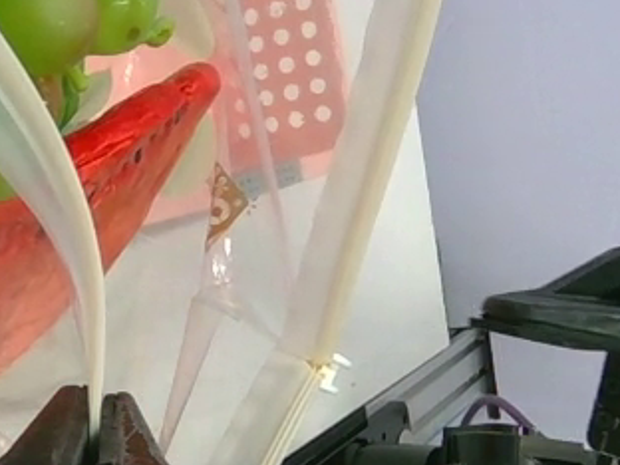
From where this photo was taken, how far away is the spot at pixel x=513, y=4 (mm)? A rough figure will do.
811 millimetres
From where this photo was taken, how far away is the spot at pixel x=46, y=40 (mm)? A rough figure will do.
135 millimetres
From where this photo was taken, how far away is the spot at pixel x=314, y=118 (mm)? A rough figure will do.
476 millimetres
